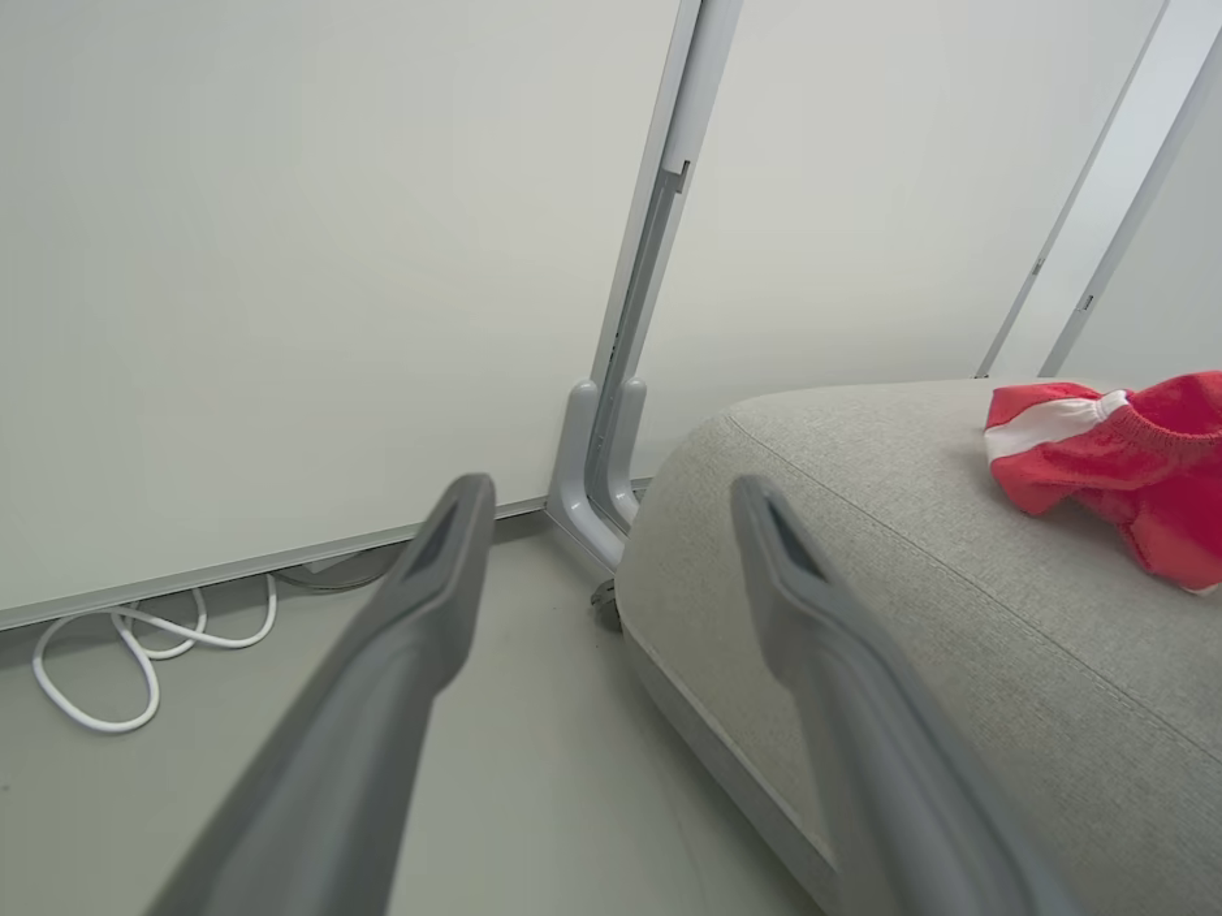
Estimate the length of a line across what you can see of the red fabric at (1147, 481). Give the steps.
True size ≈ 10.7 cm
Edges: (1140, 392), (1156, 574)
Size in pixels = √((1156 - 1140)² + (574 - 392)²) = 183 px
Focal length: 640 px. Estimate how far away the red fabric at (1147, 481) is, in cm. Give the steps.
Distance = focal length × true size / size in pixels = 640 × 10.7 / 183 = 37.4 cm
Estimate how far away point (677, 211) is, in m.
0.702
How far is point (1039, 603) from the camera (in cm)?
35.1
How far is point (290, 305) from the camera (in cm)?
50.7
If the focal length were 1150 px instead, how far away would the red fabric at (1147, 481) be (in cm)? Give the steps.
Distance = focal length × true size / size in pixels = 1150 × 10.7 / 183 = 67.2 cm
